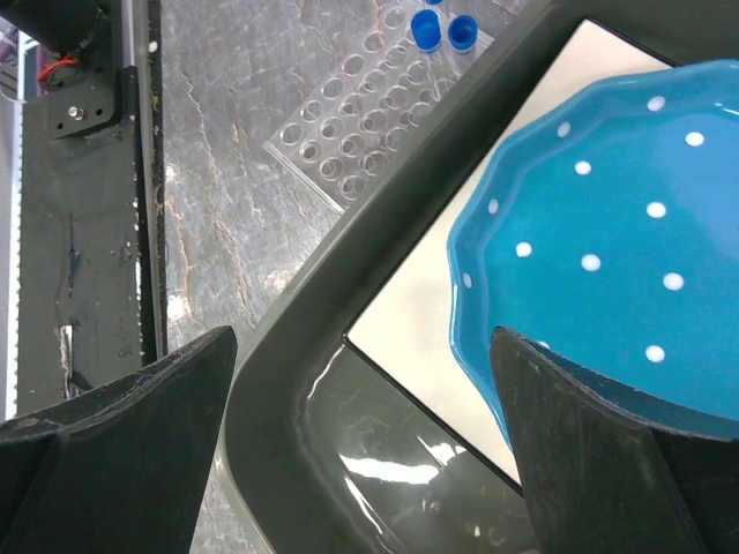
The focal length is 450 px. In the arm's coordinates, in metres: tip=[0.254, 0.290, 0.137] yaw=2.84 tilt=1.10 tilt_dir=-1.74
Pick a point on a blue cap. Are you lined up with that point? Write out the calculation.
Blue cap: at (463, 28)
Going straight down, the gripper lands at: (405, 353)
Offset right in the picture ≈ 0.039 m
Offset up in the picture ≈ 0.148 m
Picture right, in the arm's axes = (cos(yaw), sin(yaw)) = (cos(2.84), sin(2.84)) = (-0.955, 0.297)
Picture up, in the arm's axes = (-sin(yaw), cos(yaw)) = (-0.297, -0.955)
Move = offset right × picture right + offset up × picture up = 0.039 × (-0.955, 0.297) + 0.148 × (-0.297, -0.955) = (-0.081, -0.130) m
New position = tip + move = (0.254, 0.290) + (-0.081, -0.130) = (0.173, 0.160) m
Distance to move = √((-0.081)² + (-0.130)²) = 0.153 m
Lined up (within 0.02 m)? 0.153 ≥ 0.02, so no
